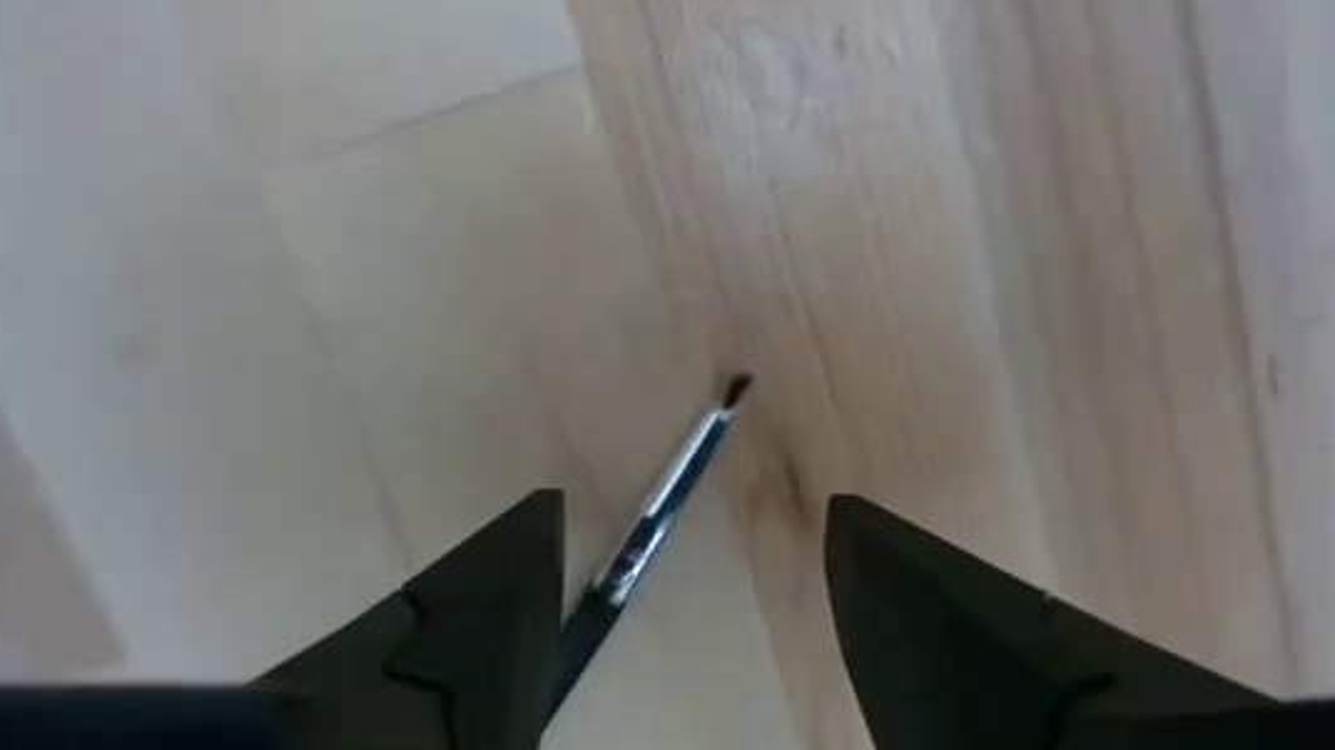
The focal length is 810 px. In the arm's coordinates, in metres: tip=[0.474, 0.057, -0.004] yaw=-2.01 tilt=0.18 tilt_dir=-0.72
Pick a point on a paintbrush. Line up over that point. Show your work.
Paintbrush: pixel (658, 514)
Spot straight below the gripper: (695, 512)
Gap right in the image ≈ -0.004 m
Gap up in the image ≈ 0.000 m
Image right, in the arm's axes = (cos(yaw), sin(yaw)) = (cos(-2.01), sin(-2.01)) = (-0.425, -0.905)
Image up, in the arm's axes = (-sin(yaw), cos(yaw)) = (0.905, -0.425)
Move = gap right × image right + gap up × image up = -0.004 × (-0.425, -0.905) + 0.000 × (0.905, -0.425) = (0.002, 0.004) m
Goal = tip + move = (0.474, 0.057) + (0.002, 0.004) = (0.476, 0.061) m
Length of the move = √(0.002² + 0.004²) = 0.004 m
Lined up already (within 0.02 m)? 0.004 < 0.02, so yes
